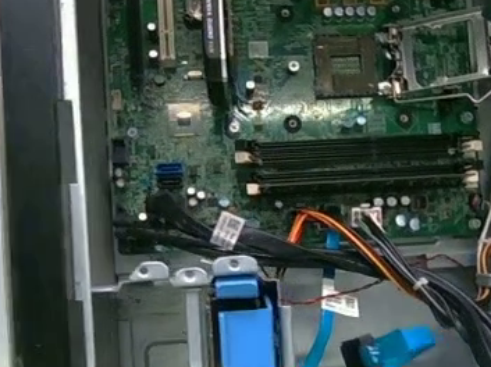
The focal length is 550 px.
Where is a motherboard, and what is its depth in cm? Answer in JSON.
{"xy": [298, 63], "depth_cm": 36.6}
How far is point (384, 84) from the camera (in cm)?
36.7
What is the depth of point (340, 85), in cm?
36.6
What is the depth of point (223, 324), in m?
0.22
